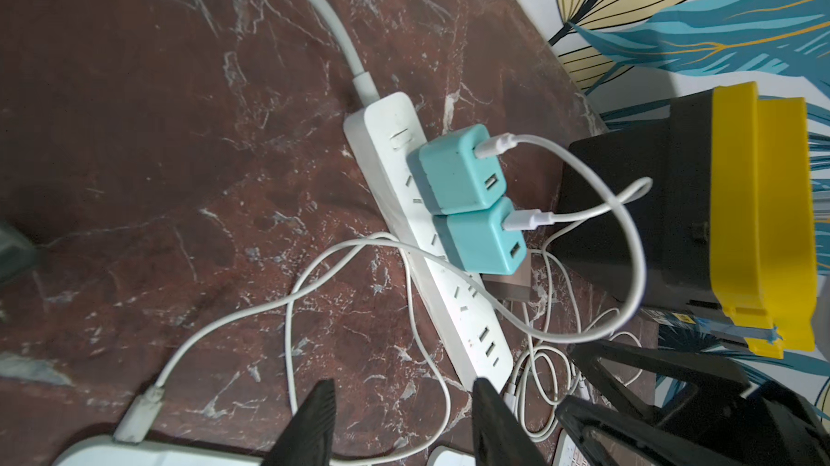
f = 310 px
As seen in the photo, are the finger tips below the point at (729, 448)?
No.
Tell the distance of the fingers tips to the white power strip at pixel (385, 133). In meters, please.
0.132 meters.
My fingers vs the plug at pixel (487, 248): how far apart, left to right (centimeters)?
5.0 centimeters to the right.
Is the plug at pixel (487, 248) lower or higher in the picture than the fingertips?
Higher.
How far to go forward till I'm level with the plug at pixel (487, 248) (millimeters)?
91 millimeters.
